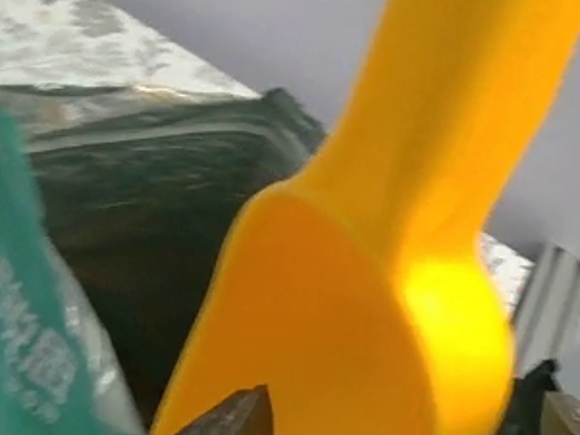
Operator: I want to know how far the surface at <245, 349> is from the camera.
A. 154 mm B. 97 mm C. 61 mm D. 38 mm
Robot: A. 154 mm
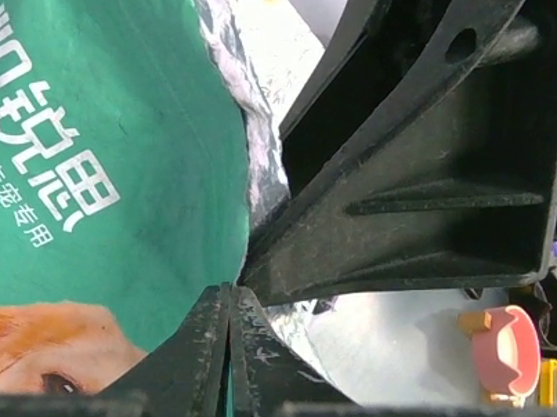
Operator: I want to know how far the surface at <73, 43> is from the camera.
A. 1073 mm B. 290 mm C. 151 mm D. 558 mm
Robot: C. 151 mm
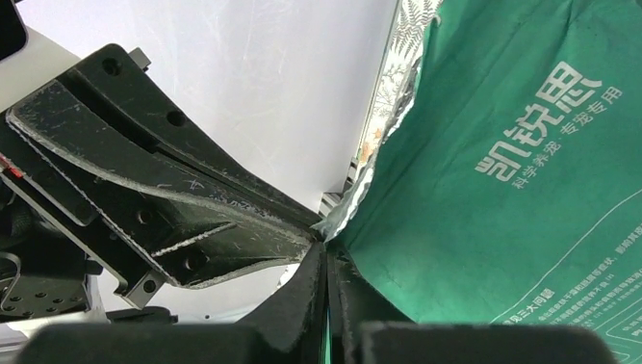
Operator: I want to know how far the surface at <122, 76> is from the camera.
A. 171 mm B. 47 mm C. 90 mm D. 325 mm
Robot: A. 171 mm
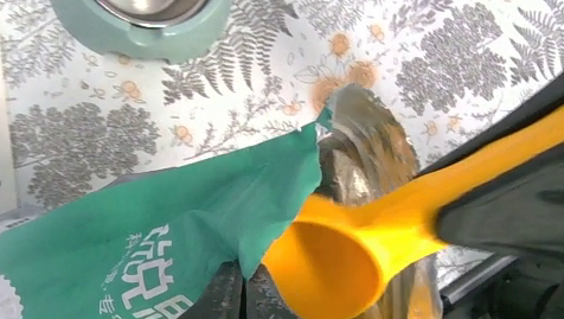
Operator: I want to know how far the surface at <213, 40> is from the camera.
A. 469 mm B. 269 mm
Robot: A. 469 mm
